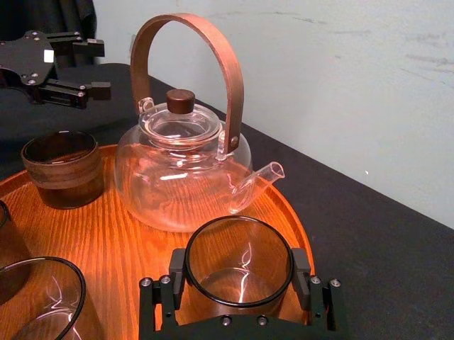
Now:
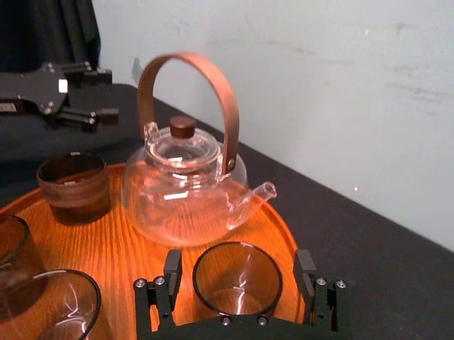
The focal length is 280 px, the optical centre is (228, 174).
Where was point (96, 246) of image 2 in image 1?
[87, 231]
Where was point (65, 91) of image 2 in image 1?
[51, 61]
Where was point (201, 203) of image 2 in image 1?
[201, 185]
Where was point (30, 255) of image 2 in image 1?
[11, 240]
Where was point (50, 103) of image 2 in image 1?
[34, 74]
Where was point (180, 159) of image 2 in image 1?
[178, 136]
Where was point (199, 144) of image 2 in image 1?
[199, 121]
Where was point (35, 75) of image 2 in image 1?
[17, 43]
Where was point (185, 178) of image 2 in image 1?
[183, 156]
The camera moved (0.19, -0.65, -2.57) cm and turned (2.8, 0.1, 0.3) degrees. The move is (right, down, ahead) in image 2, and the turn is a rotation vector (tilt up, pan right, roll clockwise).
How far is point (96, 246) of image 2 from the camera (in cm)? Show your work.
Match in image 1: (87, 231)
Lens distortion: small
Corrected for the turn = (87, 231) rotated by (-2.8, -0.1, -0.3) degrees = (85, 246)
Shift in x = 85 − 96 = -11 px
Pixels from centre = 85 − 228 = -143 px
Depth = (focal length × move right − pixels from centre × move ahead) ÷ shift = (280 × 0.19 − (-143) × (-2.57)) ÷ (-11) = (53.2 − 367.51) ÷ (-11) = -314.31 ÷ (-11) = 28.6 cm
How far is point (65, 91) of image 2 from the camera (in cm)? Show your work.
Match in image 1: (51, 61)
Lens distortion: small
Corrected for the turn = (51, 61) rotated by (-2.8, -0.1, -0.3) degrees = (53, 77)
Shift in y = 77 − 91 = -14 px
Pixels from centre = 77 − 174 = -97 px
Depth = (focal length × move down − pixels from centre × move ahead) ÷ shift = (280 × (-0.65) − (-97) × (-2.57)) ÷ (-14) = (-182 − 249.29) ÷ (-14) = -431.29 ÷ (-14) = 30.8 cm
